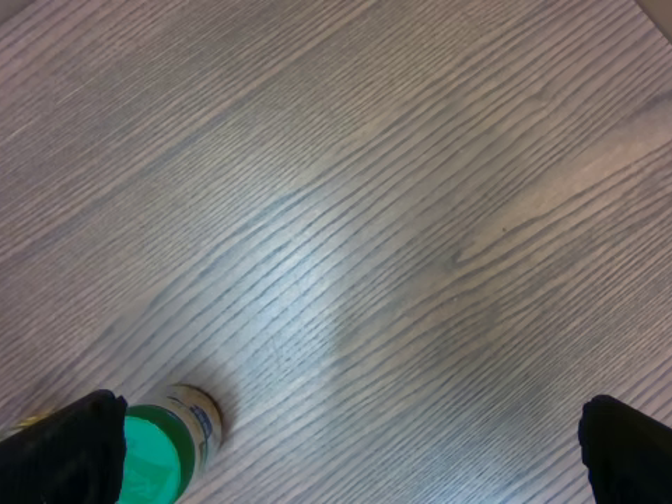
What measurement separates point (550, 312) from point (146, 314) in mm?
317

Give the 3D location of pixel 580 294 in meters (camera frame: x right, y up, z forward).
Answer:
(0.195, -0.034, 0.349)

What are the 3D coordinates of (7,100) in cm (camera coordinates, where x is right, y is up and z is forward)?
(-26.4, 12.2, 37.9)

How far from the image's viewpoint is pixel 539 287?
35.0 centimetres

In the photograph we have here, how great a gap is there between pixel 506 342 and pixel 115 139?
1.148 feet

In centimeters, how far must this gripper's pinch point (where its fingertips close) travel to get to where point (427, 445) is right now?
28.4

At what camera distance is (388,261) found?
357 mm

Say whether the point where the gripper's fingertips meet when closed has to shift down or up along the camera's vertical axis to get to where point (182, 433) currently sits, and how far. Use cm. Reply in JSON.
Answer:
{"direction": "down", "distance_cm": 7.6}

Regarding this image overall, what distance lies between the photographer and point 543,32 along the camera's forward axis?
36.5 cm

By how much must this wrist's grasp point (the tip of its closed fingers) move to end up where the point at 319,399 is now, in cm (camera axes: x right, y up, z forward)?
(-1.8, -7.9, 25.7)

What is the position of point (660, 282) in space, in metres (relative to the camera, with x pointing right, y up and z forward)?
(0.260, -0.024, 0.347)

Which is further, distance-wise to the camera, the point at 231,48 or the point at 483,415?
the point at 231,48

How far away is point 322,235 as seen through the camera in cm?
36.0

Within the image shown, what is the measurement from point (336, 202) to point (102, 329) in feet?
0.679

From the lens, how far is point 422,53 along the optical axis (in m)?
0.368

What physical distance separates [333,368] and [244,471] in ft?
0.338

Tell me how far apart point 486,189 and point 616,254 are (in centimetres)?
11.7

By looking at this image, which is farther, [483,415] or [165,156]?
[165,156]

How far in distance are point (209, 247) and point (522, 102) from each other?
0.278m

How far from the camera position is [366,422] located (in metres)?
0.349

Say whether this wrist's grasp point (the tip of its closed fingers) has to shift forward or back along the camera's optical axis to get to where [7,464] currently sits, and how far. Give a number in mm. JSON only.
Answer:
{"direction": "back", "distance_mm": 29}

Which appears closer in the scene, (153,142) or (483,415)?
(483,415)

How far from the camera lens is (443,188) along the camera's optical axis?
35.9 centimetres

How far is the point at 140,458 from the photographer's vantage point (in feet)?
0.877

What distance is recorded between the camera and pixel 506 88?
1.190 ft
